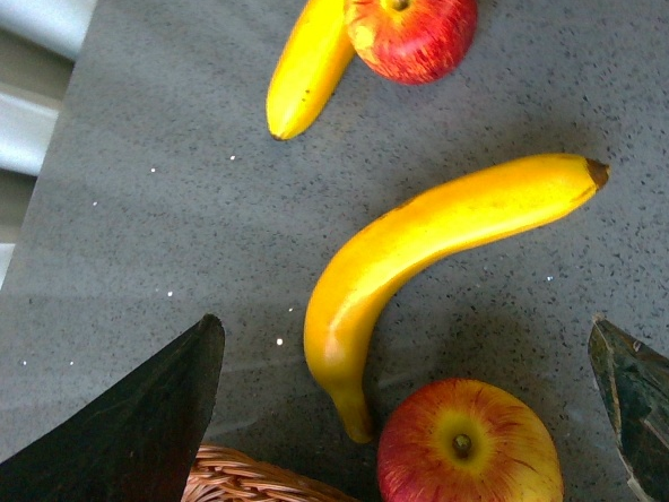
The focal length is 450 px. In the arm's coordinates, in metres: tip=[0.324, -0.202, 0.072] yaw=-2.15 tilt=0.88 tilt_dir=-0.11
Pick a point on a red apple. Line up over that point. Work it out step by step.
Red apple: pixel (460, 442)
Going straight down, the gripper lands at: (514, 342)
Error right in the picture ≈ -0.013 m
Error up in the picture ≈ -0.040 m
Picture right, in the arm's axes = (cos(yaw), sin(yaw)) = (cos(-2.15), sin(-2.15)) = (-0.547, -0.837)
Picture up, in the arm's axes = (-sin(yaw), cos(yaw)) = (0.837, -0.547)
Move = error right * picture right + error up * picture up = -0.013 * (-0.547, -0.837) + (-0.040) * (0.837, -0.547) = (-0.026, 0.033) m
Goal = tip + move = (0.324, -0.202) + (-0.026, 0.033) = (0.298, -0.169) m
Distance to move = sqrt((-0.026)^2 + 0.033^2) = 0.042 m
Lined up before moving (within 0.02 m)? 0.042 >= 0.02, so no
